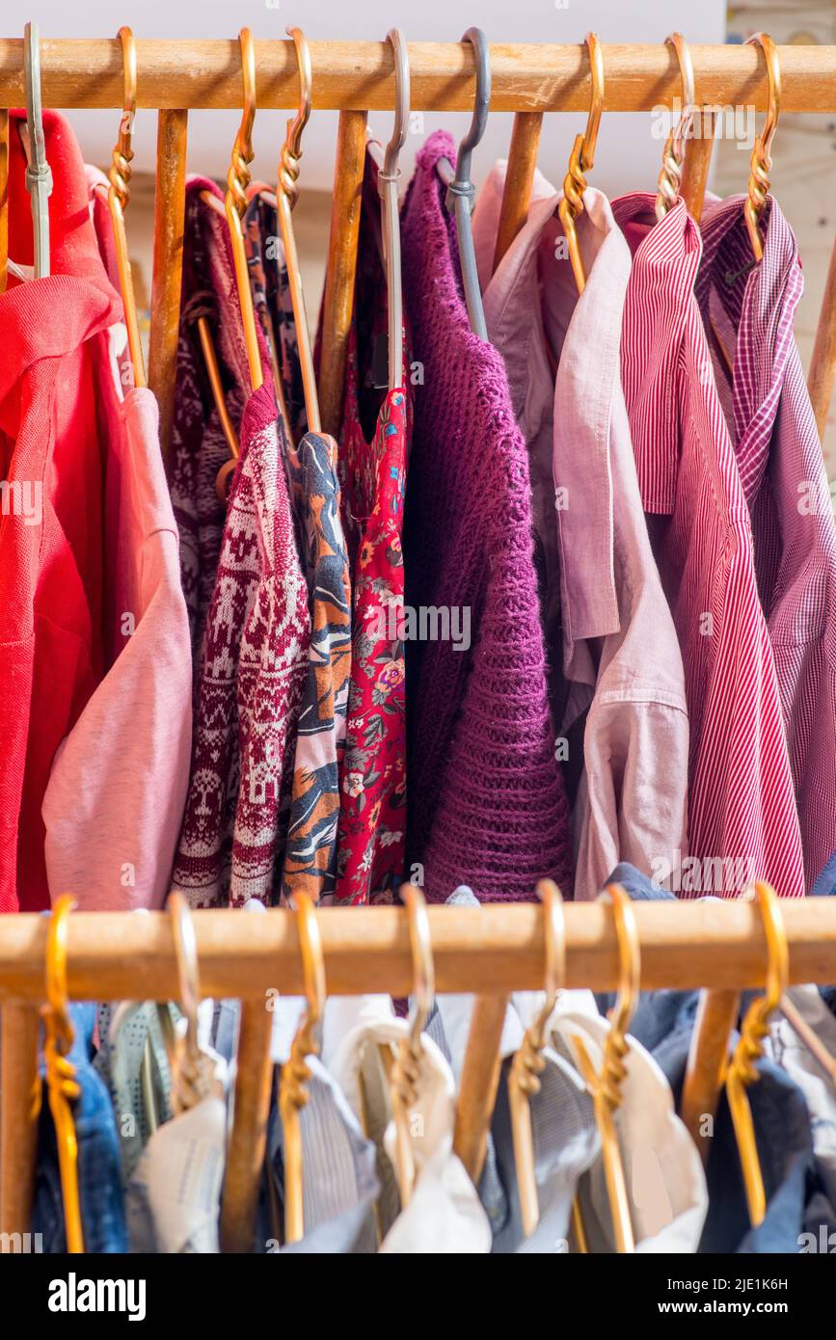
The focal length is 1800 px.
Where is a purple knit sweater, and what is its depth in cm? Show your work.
Pixel: (475, 573)
Endpoints: (433, 138), (498, 899)
Apparent size = √((498 − 433)² + (899 − 138)²) = 764 px
True size ≈ 41.5 cm
Distance from the camera = focal length × true size ÷ apparent size = 1800 × 41.5 ÷ 764 = 97.8 cm
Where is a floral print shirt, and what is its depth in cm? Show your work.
Pixel: (374, 593)
Endpoints: (368, 158), (374, 897)
Apparent size = √((374 − 368)² + (897 − 158)²) = 739 px
True size ≈ 40.6 cm
Distance from the camera = focal length × true size ÷ apparent size = 1800 × 40.6 ÷ 739 = 98.9 cm
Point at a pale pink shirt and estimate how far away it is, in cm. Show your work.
Pixel: (591, 526)
Endpoints: (537, 178), (656, 875)
Apparent size = √((656 − 537)² + (875 − 178)²) = 707 px
True size ≈ 38.7 cm
Distance from the camera = focal length × true size ÷ apparent size = 1800 × 38.7 ÷ 707 = 98.5 cm
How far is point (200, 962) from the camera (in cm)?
71.9
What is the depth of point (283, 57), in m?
0.970
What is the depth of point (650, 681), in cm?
96.3
